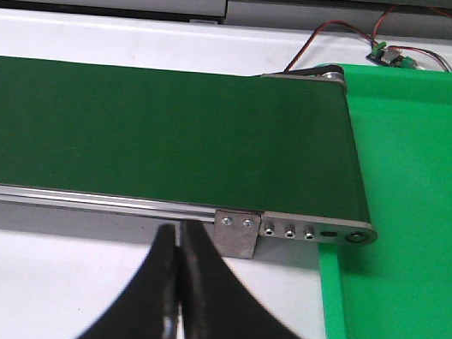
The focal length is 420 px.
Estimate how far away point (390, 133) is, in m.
0.437
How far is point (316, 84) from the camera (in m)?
0.389
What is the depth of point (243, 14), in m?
0.560
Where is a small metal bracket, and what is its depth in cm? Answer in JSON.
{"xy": [239, 234], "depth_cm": 32.2}
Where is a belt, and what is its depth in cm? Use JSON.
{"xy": [129, 137], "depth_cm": 34.8}
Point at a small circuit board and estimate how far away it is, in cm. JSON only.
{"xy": [389, 55], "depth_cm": 50.4}
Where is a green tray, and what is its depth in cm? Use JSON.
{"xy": [402, 202], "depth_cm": 38.1}
